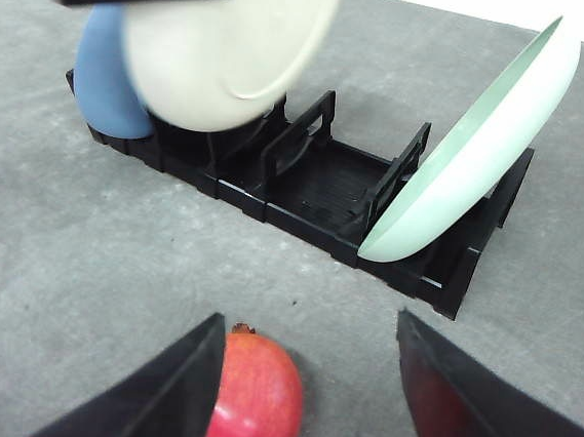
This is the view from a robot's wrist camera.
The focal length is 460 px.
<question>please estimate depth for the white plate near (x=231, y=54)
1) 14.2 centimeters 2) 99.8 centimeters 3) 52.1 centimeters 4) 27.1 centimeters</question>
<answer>4) 27.1 centimeters</answer>
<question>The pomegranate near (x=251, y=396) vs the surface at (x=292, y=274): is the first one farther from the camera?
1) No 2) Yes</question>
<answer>1) No</answer>
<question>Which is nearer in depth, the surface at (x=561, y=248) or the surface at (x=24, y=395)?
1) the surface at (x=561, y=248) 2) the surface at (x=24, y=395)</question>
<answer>2) the surface at (x=24, y=395)</answer>
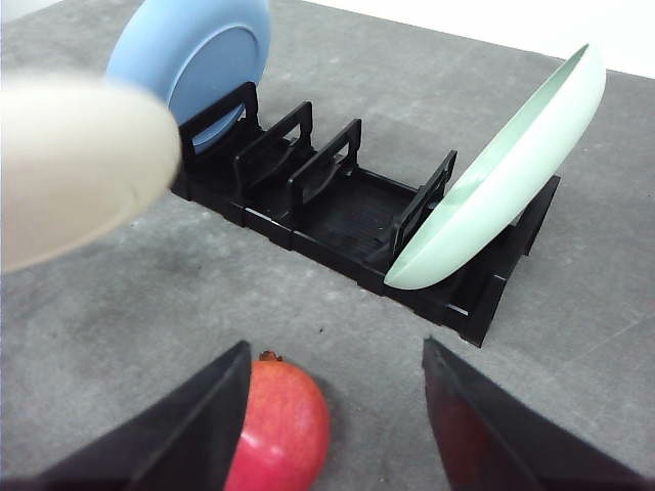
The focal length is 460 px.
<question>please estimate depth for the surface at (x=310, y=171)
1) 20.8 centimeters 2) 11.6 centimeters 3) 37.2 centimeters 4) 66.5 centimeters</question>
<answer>3) 37.2 centimeters</answer>
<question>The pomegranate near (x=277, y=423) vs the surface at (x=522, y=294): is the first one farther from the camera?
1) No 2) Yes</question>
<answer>1) No</answer>
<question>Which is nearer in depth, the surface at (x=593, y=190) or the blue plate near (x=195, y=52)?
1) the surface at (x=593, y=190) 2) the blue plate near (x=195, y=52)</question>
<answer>2) the blue plate near (x=195, y=52)</answer>
